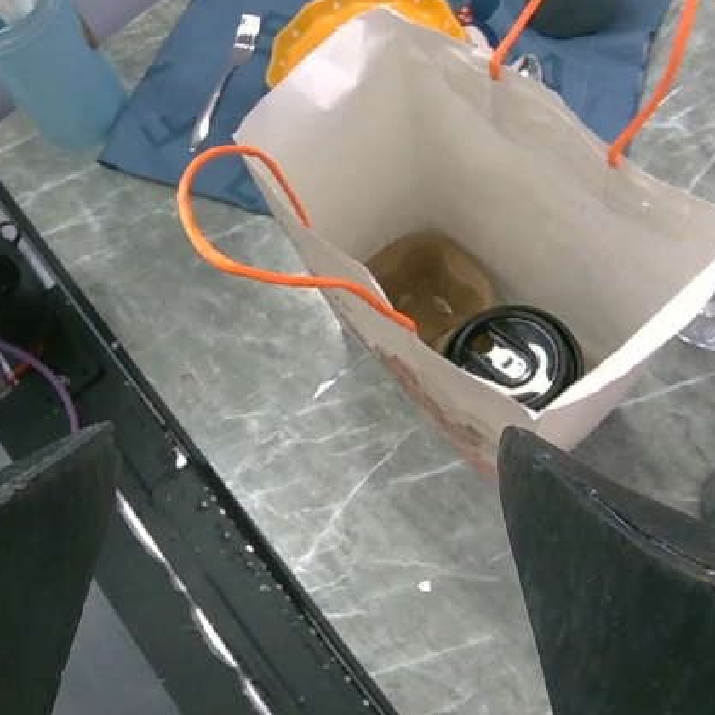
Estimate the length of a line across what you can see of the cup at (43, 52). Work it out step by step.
Real size ≈ 9.6 cm
Edge pixels: (6, 87), (80, 19)
Size in the image = √((80 − 6)² + (87 − 19)²) = 100 px
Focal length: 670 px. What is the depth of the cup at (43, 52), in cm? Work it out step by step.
Depth = focal length × real size / size in the image = 670 × 9.6 / 100 = 64.3 cm
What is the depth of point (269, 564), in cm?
53.3
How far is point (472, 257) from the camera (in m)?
0.525
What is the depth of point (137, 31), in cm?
76.3
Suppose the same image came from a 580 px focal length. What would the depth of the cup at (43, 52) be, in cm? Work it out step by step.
Depth = focal length × real size / size in the image = 580 × 9.6 / 100 = 55.7 cm
